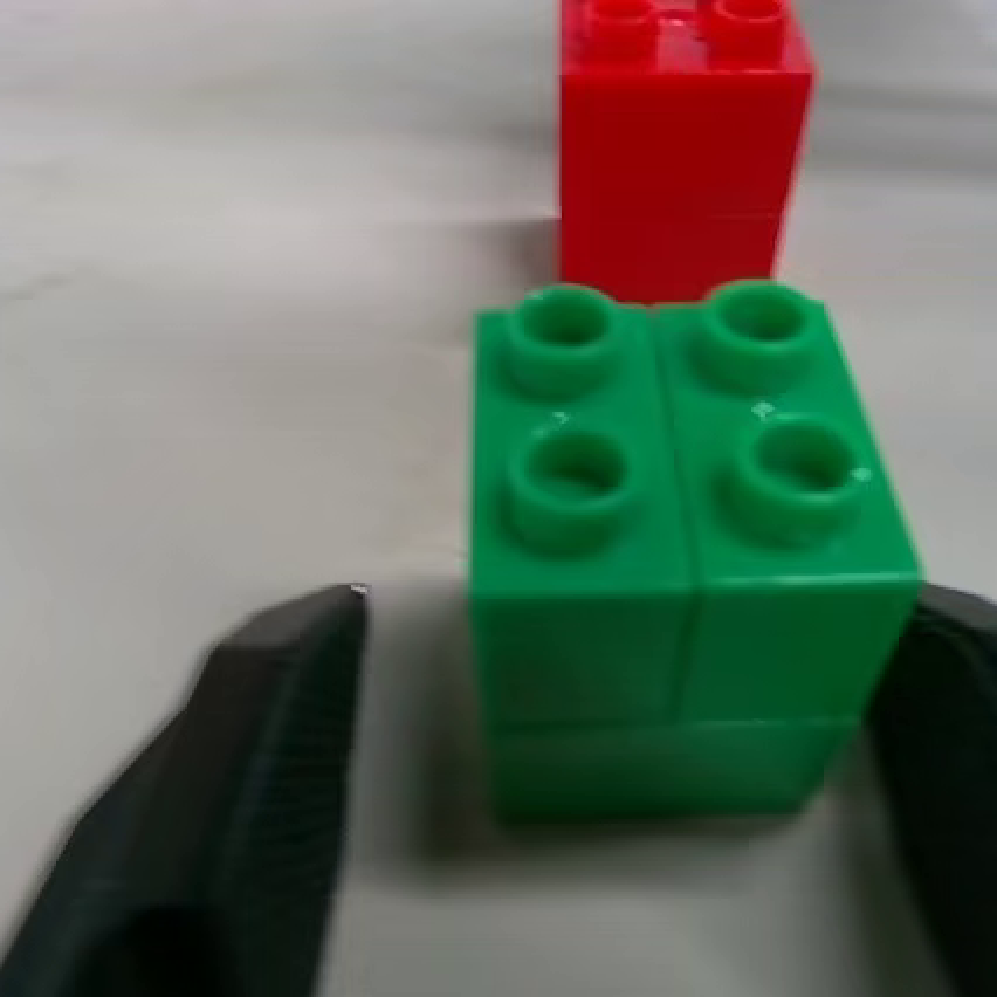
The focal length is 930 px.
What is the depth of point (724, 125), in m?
0.115
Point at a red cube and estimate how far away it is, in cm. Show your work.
Location: (682, 132)
Opposite edges: (560, 152), (799, 152)
Size in pixels = 799 - 560 = 239 px
Physical size ≈ 3.0 cm
Depth = focal length * physical size / size in pixels = 930 * 3.0 / 239 = 11.7 cm
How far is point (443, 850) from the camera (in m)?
0.088
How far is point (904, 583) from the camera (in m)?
0.066
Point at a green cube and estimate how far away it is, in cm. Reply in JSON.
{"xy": [677, 541], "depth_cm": 6.8}
